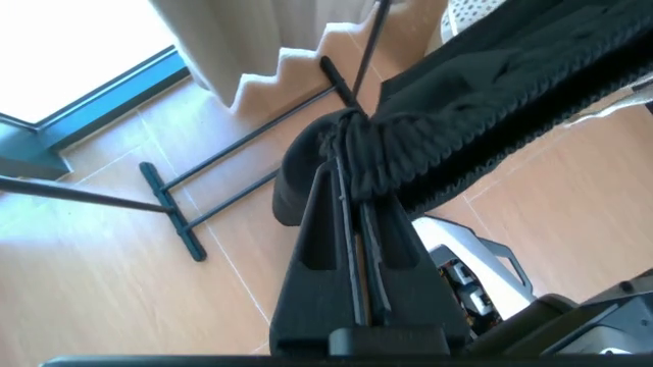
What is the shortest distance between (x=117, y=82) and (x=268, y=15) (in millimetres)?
627

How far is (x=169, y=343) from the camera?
3.698ft

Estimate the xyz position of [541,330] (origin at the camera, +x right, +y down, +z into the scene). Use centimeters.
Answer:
(24.5, 16.5, 36.9)

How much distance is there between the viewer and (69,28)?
92.4cm

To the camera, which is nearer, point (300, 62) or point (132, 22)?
point (132, 22)

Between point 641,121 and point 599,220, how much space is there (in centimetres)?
44.6

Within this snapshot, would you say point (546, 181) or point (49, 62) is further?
point (546, 181)

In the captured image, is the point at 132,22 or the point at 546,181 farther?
the point at 546,181

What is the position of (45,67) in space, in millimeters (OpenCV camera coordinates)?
(-827, -348, 985)

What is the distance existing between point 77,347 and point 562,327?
4.547 ft

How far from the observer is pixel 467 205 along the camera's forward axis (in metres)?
1.245

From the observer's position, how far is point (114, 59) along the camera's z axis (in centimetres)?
111.5

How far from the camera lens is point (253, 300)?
116.3 centimetres

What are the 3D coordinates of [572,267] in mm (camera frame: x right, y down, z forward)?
(931, 311, 1226)

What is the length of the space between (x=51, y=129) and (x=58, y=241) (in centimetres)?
39.4

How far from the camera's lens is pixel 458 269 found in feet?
3.359

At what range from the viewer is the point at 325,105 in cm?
127.2

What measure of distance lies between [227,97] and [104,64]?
414 mm

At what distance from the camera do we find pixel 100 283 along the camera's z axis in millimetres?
1152

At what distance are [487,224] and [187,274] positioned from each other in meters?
1.105

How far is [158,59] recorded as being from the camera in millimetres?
1201
